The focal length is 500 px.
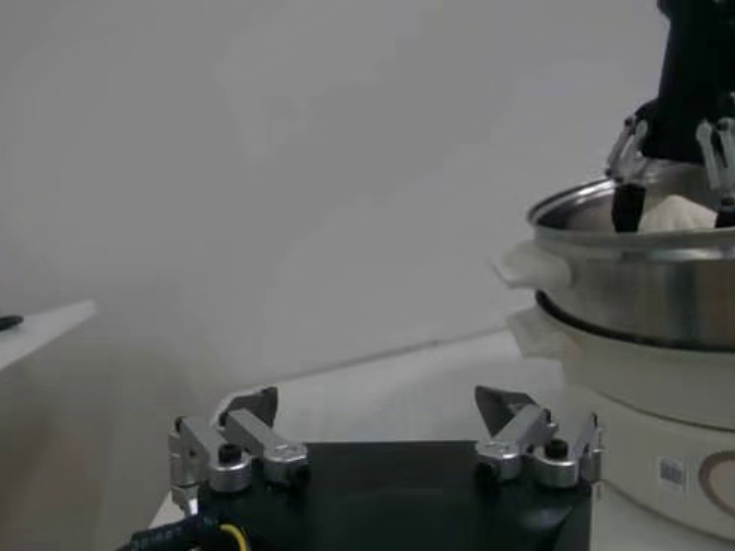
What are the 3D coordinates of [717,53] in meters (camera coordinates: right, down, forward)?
(0.222, -0.141, 0.323)

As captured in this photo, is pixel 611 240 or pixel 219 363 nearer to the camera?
pixel 611 240

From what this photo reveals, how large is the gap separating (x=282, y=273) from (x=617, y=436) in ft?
1.66

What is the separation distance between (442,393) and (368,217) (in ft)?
0.88

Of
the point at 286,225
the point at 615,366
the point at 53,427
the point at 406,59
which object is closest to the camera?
the point at 615,366

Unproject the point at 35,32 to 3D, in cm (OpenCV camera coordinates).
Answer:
(-45.7, -33.4, 65.9)

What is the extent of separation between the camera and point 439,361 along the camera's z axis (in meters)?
0.70

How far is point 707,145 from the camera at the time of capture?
13.07 inches

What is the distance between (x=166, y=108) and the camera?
685 mm

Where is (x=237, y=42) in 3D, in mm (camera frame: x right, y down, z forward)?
(-177, -315, 664)

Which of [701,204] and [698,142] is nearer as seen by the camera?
[698,142]

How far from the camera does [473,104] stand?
0.68 metres

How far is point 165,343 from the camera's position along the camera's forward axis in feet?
2.53

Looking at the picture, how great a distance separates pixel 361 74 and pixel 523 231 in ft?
1.04

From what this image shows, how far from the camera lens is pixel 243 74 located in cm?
67.4

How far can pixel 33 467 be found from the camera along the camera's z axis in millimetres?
828

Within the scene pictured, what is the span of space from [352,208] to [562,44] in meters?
0.35

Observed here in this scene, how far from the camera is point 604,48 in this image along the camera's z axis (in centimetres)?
66.6

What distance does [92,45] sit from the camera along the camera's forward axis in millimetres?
664

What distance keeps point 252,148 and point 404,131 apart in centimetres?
21.6

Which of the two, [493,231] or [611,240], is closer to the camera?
[611,240]

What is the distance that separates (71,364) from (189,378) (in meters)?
0.20

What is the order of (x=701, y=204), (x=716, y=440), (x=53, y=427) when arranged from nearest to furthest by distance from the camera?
(x=716, y=440) < (x=701, y=204) < (x=53, y=427)
